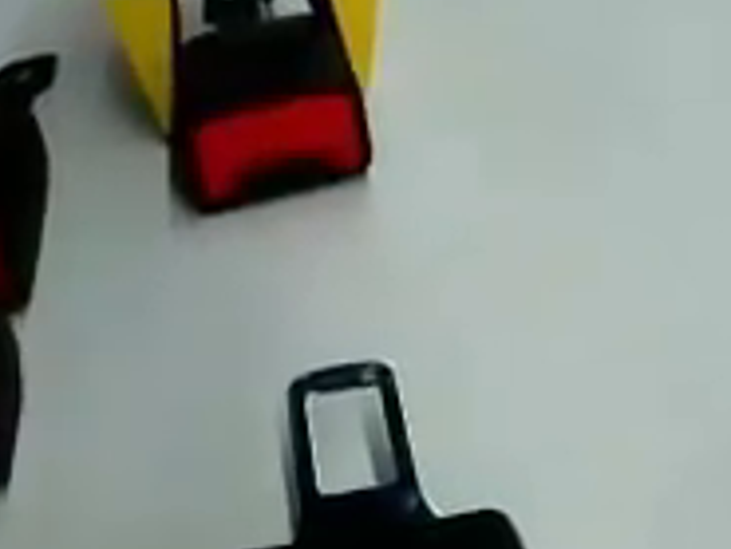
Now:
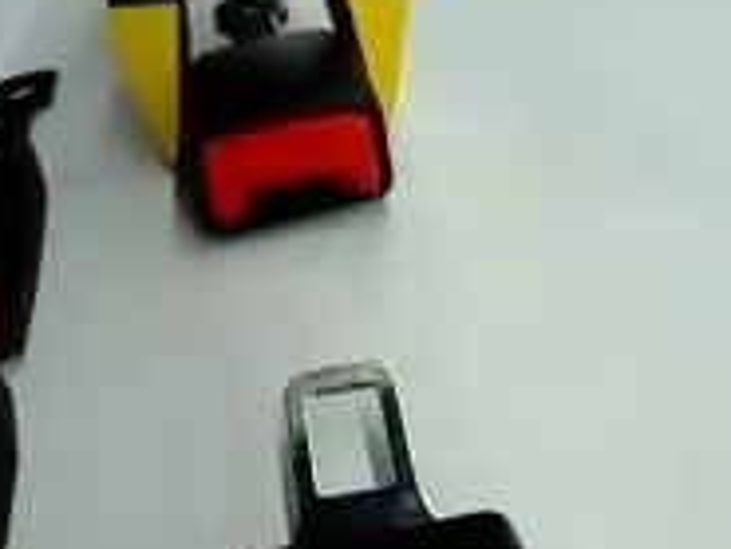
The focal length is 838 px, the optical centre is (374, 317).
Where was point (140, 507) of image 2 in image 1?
[139, 445]
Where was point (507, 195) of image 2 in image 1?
[483, 165]
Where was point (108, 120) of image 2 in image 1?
[106, 93]
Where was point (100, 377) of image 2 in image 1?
[102, 331]
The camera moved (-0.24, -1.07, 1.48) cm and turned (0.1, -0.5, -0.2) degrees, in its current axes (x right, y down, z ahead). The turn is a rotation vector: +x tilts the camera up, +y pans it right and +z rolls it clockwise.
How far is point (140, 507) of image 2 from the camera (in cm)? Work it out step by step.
Same point in image 1: (139, 445)
Lens distortion: too large to triangulate
Estimated depth ≈ 16.4 cm
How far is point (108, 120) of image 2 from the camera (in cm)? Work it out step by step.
Same point in image 1: (106, 93)
Lens distortion: too large to triangulate
Estimated depth ≈ 28.2 cm
